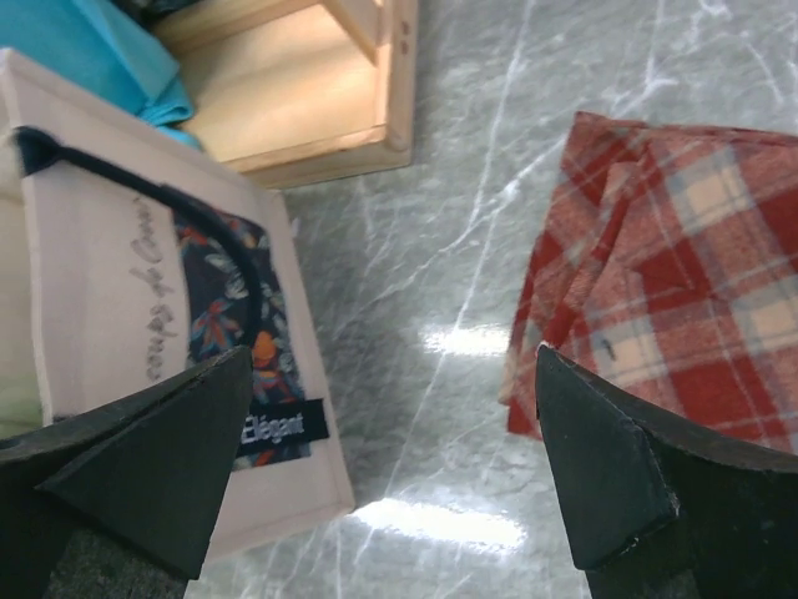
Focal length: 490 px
left or right from the jaws to the bag located at [134, 277] - left
the bag located at [134, 277] along-axis offset from fingertips - 4.9 in
